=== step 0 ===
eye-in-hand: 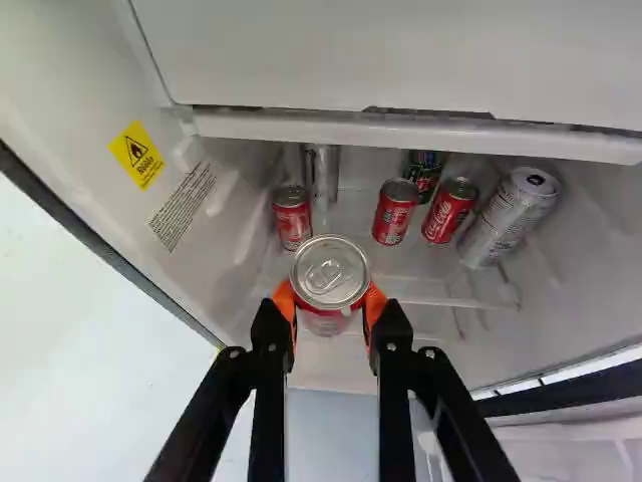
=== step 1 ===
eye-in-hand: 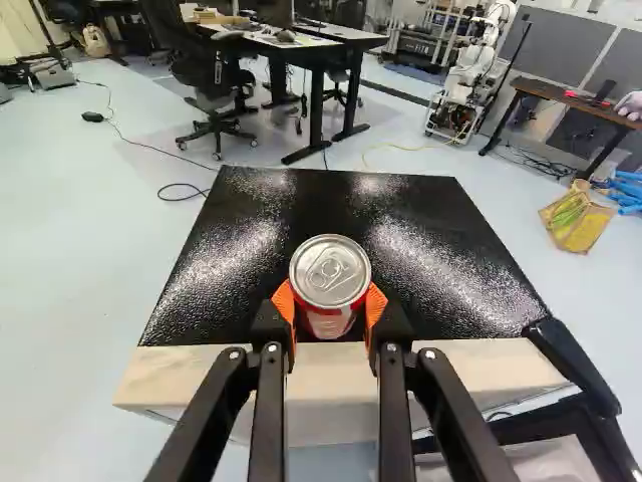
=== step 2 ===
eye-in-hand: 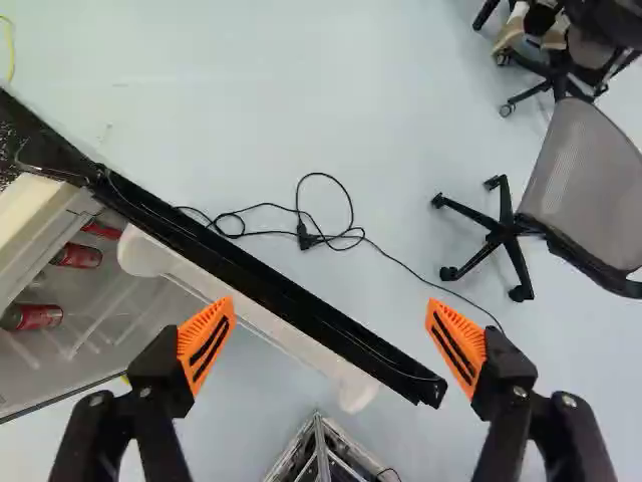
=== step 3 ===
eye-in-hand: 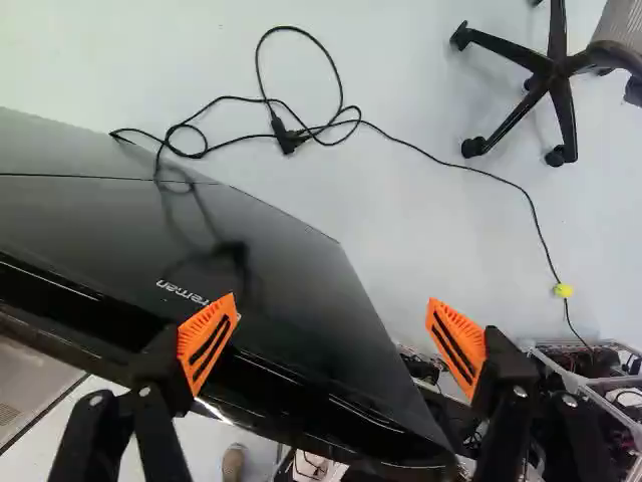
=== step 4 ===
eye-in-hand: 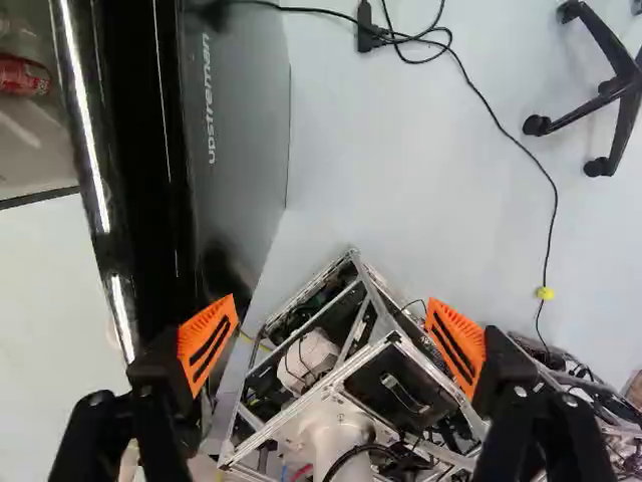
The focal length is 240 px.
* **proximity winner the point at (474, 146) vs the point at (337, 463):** the point at (337, 463)
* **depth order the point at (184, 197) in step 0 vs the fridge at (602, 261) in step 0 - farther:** the fridge at (602, 261) in step 0
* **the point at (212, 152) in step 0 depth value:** 22.1 cm
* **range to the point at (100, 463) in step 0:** 51.2 cm
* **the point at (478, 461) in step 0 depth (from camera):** 7.9 cm
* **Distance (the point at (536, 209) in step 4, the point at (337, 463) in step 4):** 119.6 cm
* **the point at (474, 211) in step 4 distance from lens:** 99.7 cm
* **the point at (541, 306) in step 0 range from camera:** 30.6 cm
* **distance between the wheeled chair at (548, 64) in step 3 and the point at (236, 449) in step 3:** 193.9 cm
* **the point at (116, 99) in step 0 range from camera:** 12.9 cm
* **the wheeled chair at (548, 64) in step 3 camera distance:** 72.7 cm
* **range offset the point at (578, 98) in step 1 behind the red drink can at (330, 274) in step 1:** 176.8 cm
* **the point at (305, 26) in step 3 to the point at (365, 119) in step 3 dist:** 35.2 cm
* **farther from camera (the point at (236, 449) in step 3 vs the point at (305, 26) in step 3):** the point at (236, 449) in step 3
